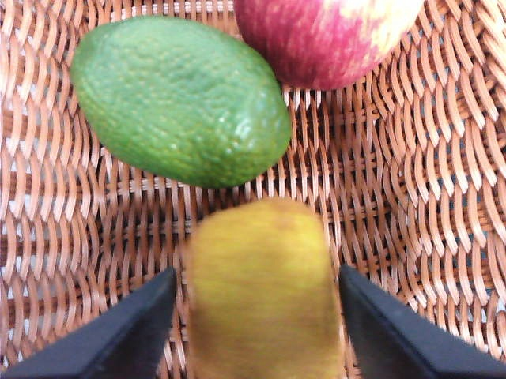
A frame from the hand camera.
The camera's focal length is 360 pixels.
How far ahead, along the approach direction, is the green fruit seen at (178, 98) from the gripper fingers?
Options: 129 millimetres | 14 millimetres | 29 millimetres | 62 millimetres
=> 14 millimetres
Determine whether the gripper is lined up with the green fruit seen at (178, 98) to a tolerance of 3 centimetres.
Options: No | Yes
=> No
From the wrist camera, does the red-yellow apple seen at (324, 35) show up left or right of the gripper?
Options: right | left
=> right
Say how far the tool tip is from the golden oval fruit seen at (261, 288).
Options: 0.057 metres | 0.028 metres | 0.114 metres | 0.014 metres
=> 0.014 metres
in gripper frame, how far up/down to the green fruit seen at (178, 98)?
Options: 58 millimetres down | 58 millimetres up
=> 58 millimetres up
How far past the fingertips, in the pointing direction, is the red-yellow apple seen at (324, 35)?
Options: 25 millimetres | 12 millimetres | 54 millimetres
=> 25 millimetres
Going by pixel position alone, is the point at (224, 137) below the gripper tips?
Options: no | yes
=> no
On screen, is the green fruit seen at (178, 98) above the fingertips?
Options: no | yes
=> yes
